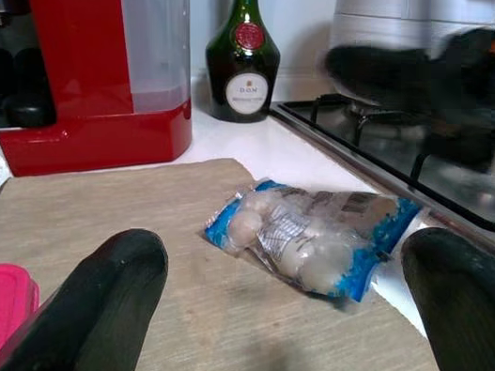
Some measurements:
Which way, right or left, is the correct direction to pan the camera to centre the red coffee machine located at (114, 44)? Left
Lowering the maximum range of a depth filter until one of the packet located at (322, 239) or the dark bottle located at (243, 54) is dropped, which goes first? The dark bottle
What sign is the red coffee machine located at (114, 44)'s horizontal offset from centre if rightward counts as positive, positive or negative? Negative
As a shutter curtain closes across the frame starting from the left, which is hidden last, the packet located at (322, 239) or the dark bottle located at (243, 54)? The packet
